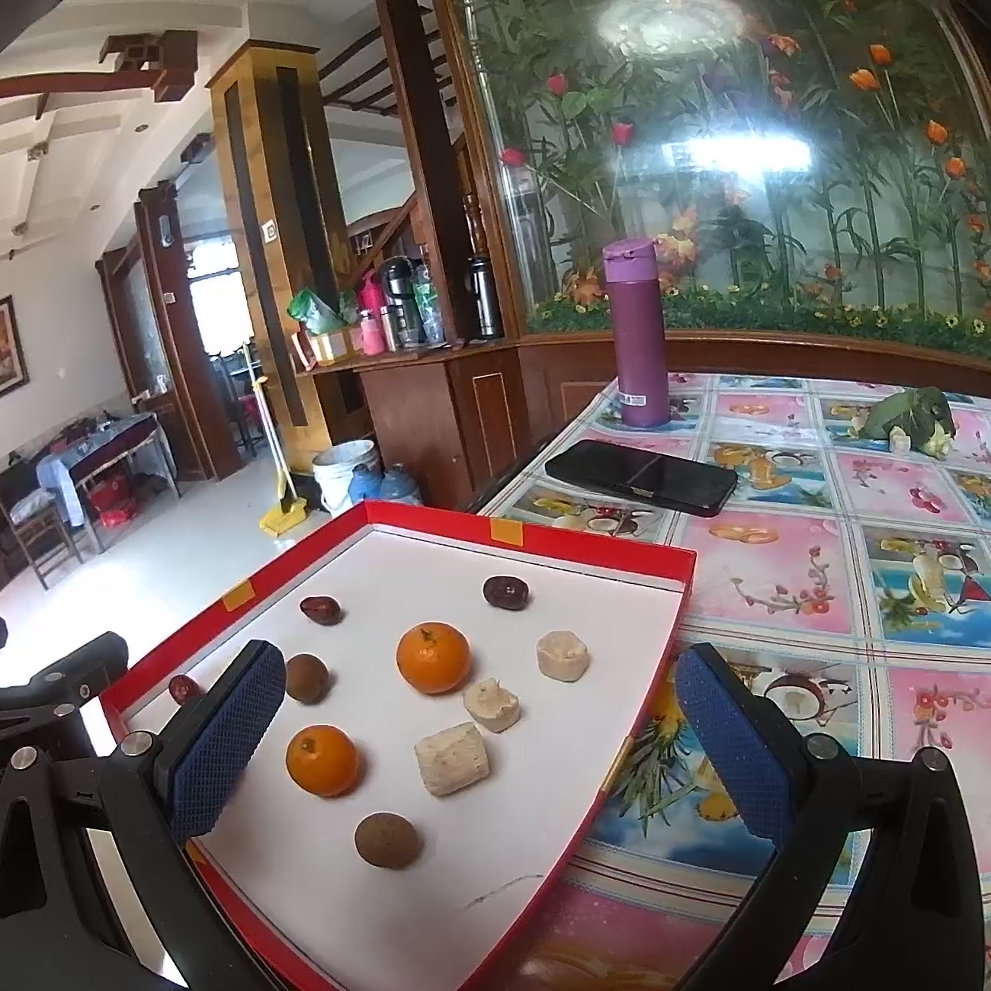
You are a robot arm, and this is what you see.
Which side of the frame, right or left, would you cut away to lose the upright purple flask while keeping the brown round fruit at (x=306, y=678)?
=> Right.
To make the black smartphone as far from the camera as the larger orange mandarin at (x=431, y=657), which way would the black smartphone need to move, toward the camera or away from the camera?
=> Toward the camera.
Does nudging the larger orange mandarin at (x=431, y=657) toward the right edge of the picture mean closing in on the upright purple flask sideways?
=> Yes.
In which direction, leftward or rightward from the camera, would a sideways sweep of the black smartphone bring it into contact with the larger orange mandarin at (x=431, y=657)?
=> Leftward.
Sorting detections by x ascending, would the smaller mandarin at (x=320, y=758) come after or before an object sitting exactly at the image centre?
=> Before.
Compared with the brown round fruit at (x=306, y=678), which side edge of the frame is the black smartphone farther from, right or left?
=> Left.
